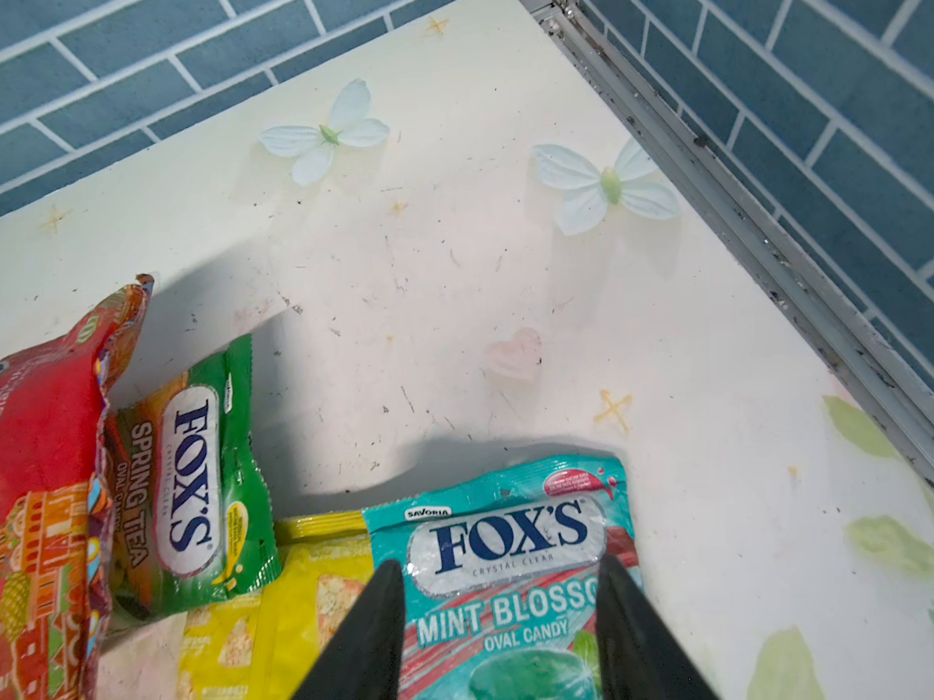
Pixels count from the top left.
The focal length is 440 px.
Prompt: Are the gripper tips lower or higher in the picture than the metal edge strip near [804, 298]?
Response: Lower

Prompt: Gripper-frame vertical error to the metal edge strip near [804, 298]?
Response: Down 0.027 meters

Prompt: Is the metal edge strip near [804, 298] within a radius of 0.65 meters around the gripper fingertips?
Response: Yes

